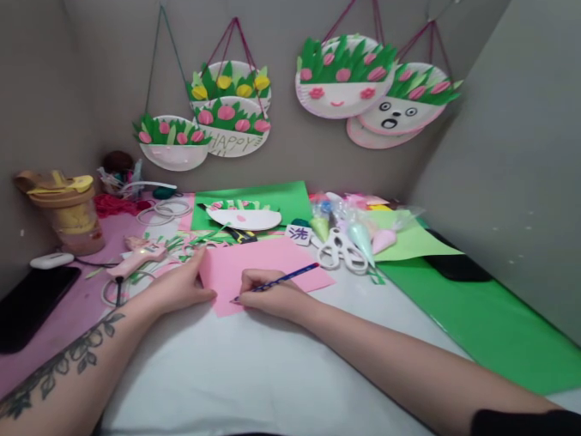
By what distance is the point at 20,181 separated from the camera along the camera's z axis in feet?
1.039

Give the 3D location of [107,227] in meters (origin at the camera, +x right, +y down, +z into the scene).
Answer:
(-0.394, 0.031, 0.520)

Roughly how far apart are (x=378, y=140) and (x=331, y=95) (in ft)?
0.648

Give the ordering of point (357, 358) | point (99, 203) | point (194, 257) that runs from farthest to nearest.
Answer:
point (99, 203) > point (194, 257) > point (357, 358)

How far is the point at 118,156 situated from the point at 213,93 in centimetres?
29.9

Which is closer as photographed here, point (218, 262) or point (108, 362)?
point (108, 362)

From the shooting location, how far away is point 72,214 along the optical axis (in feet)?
1.235

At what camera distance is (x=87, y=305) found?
349mm

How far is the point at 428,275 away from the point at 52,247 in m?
0.675

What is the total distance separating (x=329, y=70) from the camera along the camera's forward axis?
0.522 meters

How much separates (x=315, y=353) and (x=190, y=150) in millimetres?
547

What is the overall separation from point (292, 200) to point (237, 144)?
234mm

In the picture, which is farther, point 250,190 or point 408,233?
point 250,190

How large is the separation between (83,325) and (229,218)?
1.122 ft

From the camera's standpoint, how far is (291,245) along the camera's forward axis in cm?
56.0

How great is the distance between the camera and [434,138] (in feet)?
2.327

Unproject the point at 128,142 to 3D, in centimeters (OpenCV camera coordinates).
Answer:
(-38.0, -23.9, 55.9)

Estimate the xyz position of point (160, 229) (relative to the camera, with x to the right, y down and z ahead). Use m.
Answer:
(-0.275, 0.036, 0.540)

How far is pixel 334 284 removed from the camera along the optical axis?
49.1cm

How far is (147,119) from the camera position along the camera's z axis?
21.02 inches

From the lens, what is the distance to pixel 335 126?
0.645 m

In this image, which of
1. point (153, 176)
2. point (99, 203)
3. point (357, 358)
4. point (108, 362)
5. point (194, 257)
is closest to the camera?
point (108, 362)

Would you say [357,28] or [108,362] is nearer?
[108,362]
